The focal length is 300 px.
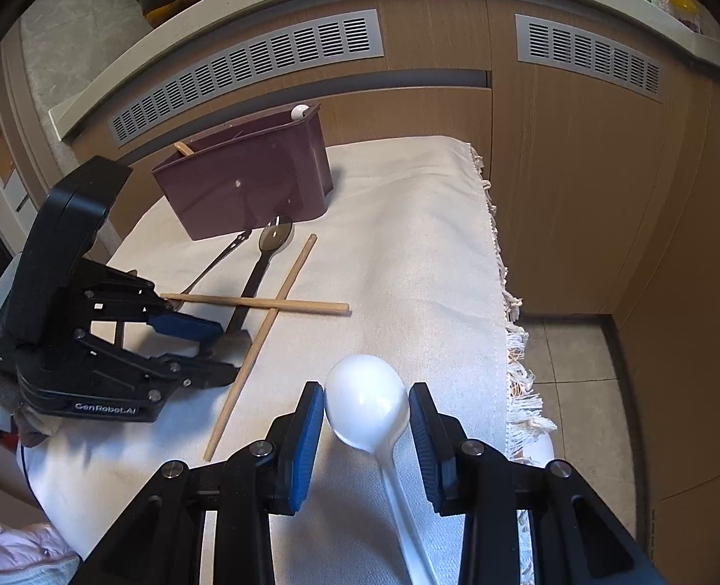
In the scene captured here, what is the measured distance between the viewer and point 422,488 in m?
0.12

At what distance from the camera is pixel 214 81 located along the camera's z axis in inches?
14.77

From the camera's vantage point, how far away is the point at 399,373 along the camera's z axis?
0.16 metres

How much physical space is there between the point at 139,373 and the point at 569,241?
664 mm

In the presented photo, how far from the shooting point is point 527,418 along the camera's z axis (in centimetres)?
13.7

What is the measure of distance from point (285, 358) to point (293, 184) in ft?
0.54

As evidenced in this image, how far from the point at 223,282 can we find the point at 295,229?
0.09 m

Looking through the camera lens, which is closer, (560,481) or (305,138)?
(560,481)

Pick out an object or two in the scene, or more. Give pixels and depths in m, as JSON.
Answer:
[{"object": "wooden stick", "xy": [185, 148], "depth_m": 0.299}, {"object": "white-tipped utensil", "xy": [299, 111], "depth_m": 0.266}, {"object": "cream cloth", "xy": [416, 253], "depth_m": 0.226}, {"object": "white plastic spoon", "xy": [367, 406], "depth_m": 0.117}]

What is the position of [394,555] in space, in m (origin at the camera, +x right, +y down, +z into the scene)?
(0.015, 0.120, 0.099)

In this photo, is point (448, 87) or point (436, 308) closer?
point (436, 308)

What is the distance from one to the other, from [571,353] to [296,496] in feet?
2.77

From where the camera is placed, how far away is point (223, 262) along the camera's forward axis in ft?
0.92

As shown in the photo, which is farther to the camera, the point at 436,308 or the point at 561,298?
the point at 561,298

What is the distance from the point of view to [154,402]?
0.12m

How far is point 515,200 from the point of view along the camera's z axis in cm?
46.6

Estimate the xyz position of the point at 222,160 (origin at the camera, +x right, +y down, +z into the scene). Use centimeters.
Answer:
(-13.0, -12.7, 24.8)

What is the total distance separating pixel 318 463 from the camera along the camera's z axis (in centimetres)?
14.0
